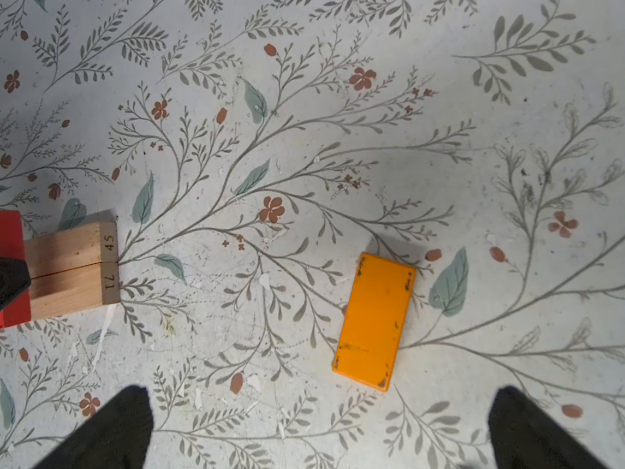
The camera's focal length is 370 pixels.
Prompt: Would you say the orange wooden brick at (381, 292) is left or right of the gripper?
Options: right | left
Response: right

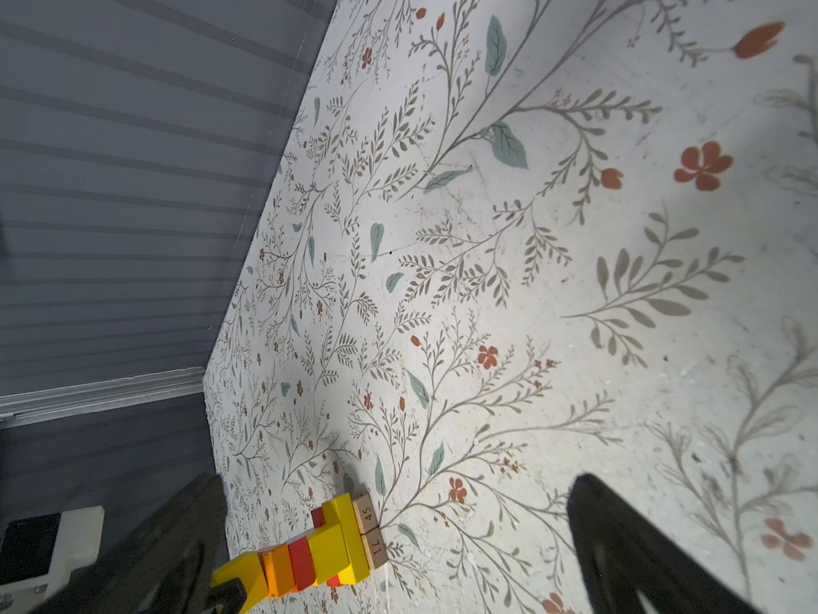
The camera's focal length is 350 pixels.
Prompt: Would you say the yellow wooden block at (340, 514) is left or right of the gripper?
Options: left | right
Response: left

